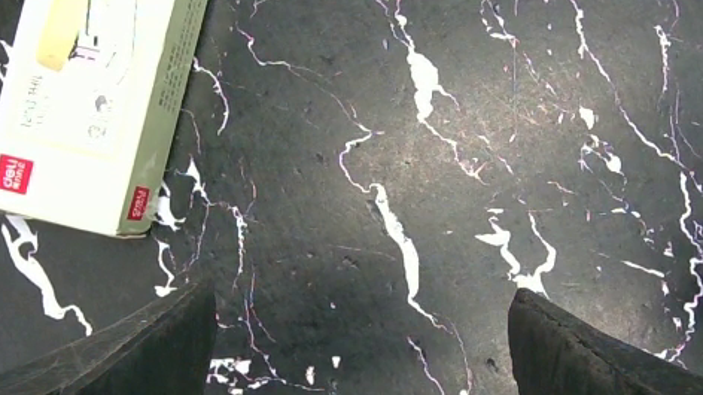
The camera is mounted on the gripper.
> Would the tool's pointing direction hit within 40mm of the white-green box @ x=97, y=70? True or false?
false
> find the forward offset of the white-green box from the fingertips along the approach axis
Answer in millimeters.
I'd say 90mm.
